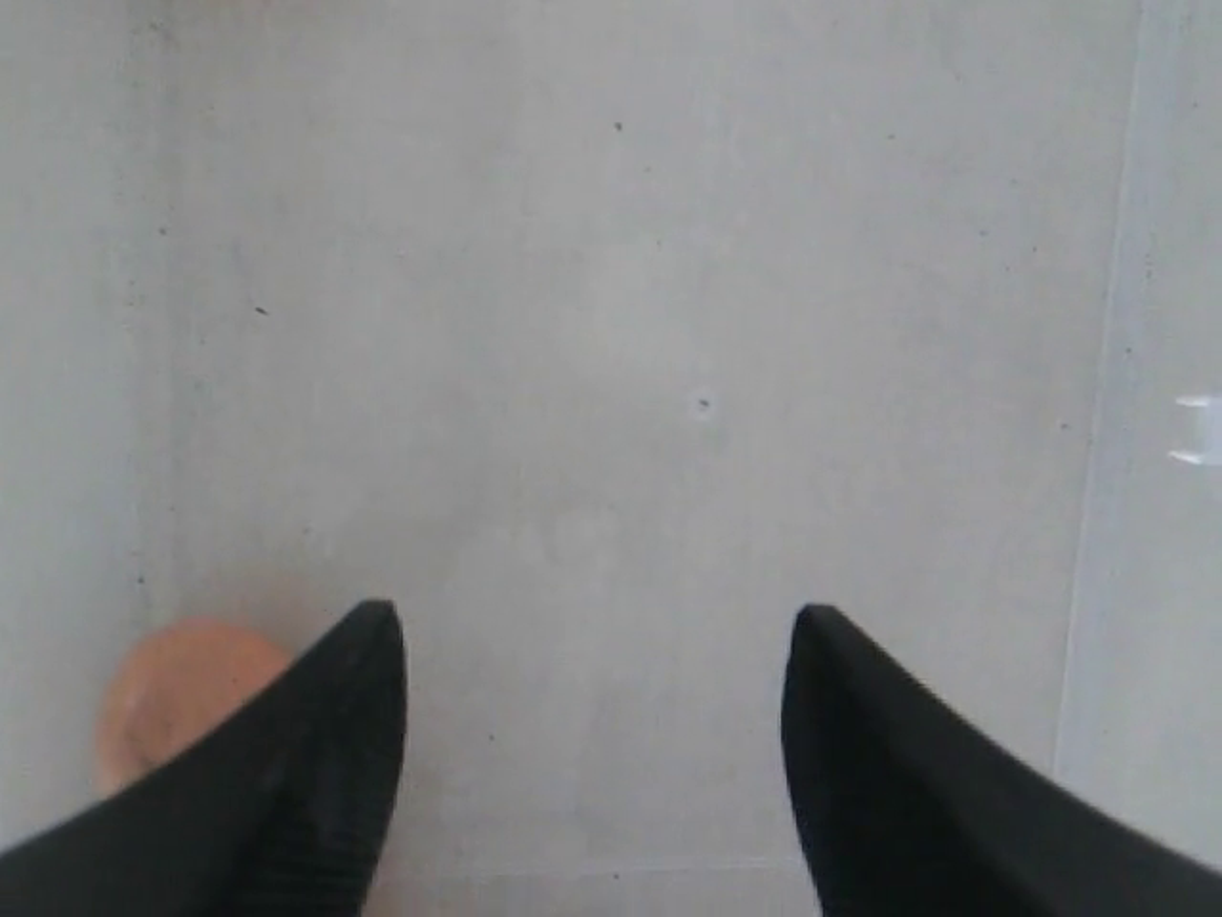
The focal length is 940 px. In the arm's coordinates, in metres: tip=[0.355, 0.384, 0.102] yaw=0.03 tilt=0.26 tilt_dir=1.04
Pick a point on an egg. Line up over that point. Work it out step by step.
Egg: at (184, 679)
Going straight down, the gripper lands at: (538, 499)
Gap right in the image ≈ -0.070 m
Gap up in the image ≈ -0.028 m
Image right, in the arm's axes = (cos(yaw), sin(yaw)) = (cos(0.03), sin(0.03)) = (1.000, 0.030)
Image up, in the arm's axes = (-sin(yaw), cos(yaw)) = (-0.030, 1.000)
Move = gap right * image right + gap up * image up = -0.070 * (1.000, 0.030) + (-0.028) * (-0.030, 1.000) = (-0.069, -0.030) m
Goal = tip + move = (0.355, 0.384) + (-0.069, -0.030) = (0.286, 0.354) m
Distance to move = sqrt((-0.069)^2 + (-0.030)^2) = 0.075 m
Lined up before the move (within 0.02 m)? 0.075 >= 0.02, so no
